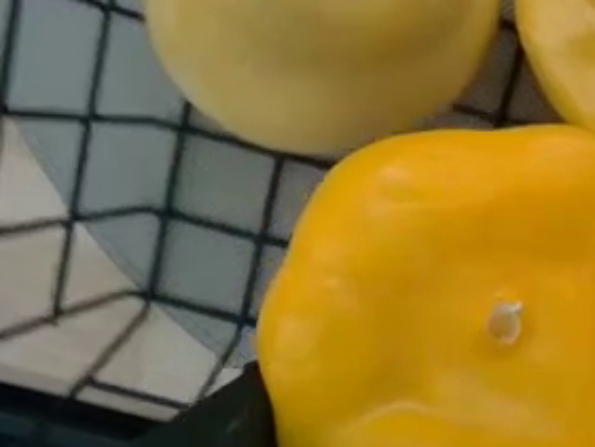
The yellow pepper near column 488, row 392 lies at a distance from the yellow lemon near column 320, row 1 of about seven centimetres.
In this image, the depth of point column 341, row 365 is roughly nine centimetres.
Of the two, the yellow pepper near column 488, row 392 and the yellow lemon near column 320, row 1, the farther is the yellow lemon.
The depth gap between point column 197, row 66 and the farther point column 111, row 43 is six centimetres.
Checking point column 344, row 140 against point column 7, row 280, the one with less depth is point column 344, row 140.
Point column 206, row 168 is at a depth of twenty-one centimetres.
